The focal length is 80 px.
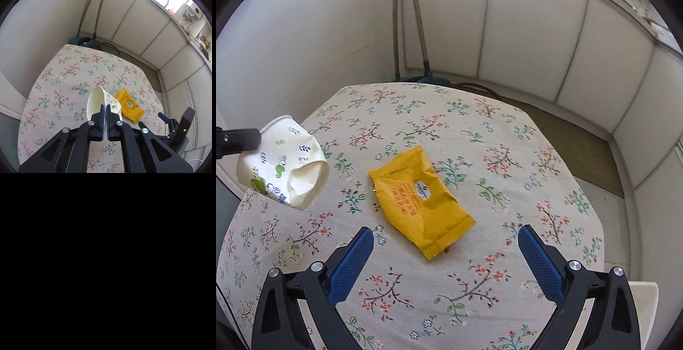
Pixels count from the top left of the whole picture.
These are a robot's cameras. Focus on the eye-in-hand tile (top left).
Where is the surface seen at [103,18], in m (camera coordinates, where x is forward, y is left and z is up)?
(0.600, 0.023, 0.667)

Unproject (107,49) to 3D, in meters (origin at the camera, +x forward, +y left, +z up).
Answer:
(0.858, -0.017, 0.430)

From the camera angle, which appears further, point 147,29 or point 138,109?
point 147,29

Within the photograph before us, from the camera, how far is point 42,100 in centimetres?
18.9

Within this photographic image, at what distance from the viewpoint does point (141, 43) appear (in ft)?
2.523

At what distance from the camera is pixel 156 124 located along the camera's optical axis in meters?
0.309

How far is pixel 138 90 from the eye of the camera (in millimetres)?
355

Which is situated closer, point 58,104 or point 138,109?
point 58,104

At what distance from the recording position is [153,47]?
77.0 centimetres

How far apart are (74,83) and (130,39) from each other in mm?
813

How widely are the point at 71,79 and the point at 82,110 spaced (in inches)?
4.36

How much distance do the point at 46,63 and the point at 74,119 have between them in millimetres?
462

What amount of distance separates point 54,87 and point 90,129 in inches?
8.64

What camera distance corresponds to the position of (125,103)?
28.3 cm

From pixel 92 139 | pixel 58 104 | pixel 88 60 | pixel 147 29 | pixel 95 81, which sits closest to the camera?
pixel 92 139

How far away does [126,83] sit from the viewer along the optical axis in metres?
0.339

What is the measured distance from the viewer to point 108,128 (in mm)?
76
